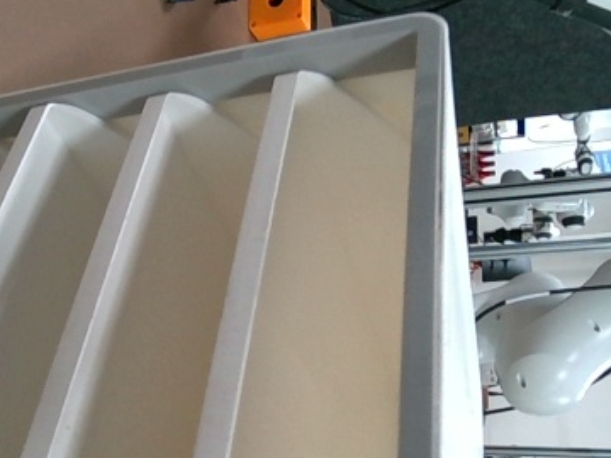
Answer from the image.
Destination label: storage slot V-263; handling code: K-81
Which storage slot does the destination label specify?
Storage slot V-263
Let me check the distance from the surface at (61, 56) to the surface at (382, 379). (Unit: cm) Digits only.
39.9
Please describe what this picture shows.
The picture shows a close view of a grey-rimmed container with pale slanted dividers, with an orange object beyond its far edge and white robotic equipment at the right.
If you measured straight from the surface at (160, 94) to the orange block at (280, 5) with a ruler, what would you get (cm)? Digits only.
59.7
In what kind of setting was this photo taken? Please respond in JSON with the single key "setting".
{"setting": "indoor robotics workspace or laboratory"}
